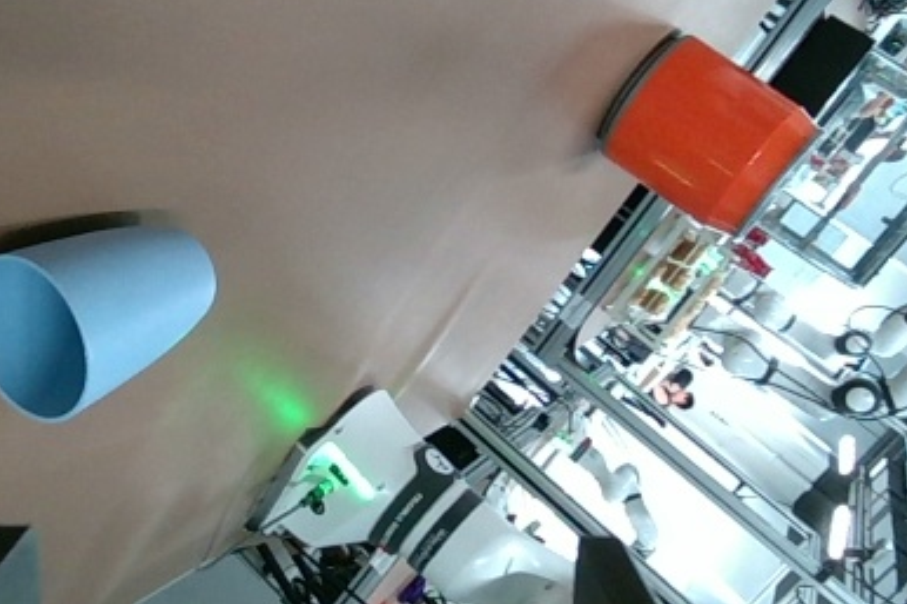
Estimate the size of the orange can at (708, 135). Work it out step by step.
Real size: about 20.1 cm
Opposite edges: (629, 82), (775, 181)
Size in the image = sqrt((775 - 629)^2 + (181 - 82)^2) = 176 px
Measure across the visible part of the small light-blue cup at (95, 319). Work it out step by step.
Real size: about 7.7 cm
Opposite edges: (73, 235), (114, 389)
Size in the image = sqrt((114 - 73)^2 + (389 - 235)^2) = 159 px
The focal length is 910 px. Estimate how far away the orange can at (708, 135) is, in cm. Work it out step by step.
Depth = focal length * real size / size in the image = 910 * 20.1 / 176 = 103.9 cm
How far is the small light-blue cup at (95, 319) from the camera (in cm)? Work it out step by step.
Depth = focal length * real size / size in the image = 910 * 7.7 / 159 = 44.1 cm
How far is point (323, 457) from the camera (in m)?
1.03
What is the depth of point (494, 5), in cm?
65.9
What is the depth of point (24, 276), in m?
0.43
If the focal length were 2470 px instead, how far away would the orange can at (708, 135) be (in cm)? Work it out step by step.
Depth = focal length * real size / size in the image = 2470 * 20.1 / 176 = 282.1 cm
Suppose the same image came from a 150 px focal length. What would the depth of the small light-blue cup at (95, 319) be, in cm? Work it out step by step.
Depth = focal length * real size / size in the image = 150 * 7.7 / 159 = 7.3 cm
